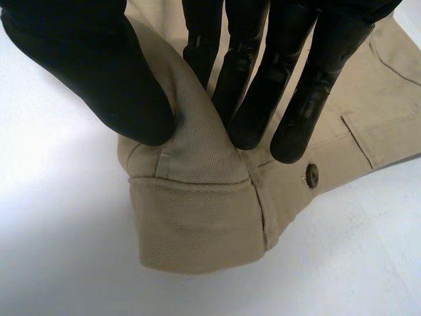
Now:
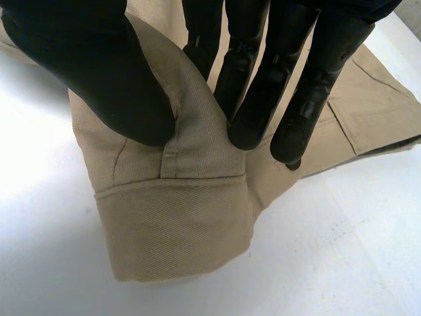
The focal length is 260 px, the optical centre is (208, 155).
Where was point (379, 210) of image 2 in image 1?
[396, 203]
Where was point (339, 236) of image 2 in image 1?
[354, 226]
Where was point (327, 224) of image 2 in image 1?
[344, 214]
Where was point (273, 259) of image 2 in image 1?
[290, 245]
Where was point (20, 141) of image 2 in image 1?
[64, 131]
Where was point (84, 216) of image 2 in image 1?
[121, 200]
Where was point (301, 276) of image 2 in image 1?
[317, 261]
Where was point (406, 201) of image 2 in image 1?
out of view
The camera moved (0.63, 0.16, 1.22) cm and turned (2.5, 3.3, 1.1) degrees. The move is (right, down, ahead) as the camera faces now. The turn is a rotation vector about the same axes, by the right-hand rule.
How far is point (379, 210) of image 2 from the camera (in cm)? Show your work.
Same point in image 1: (396, 203)
Lens distortion: small
With the camera's turn undone = (396, 203) rotated by (-2.5, -3.3, -1.1) degrees = (376, 209)
Disparity in x = 376 - 379 = -3 px, too small to triangulate
Depth by eye ~ 23.3 cm
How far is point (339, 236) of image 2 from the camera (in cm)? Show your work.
Same point in image 1: (354, 226)
Lens distortion: small
With the camera's turn undone = (354, 226) rotated by (-2.5, -3.3, -1.1) degrees = (338, 233)
Disparity in y = 233 - 236 = -3 px, too small to triangulate
Depth by eye ~ 19.9 cm
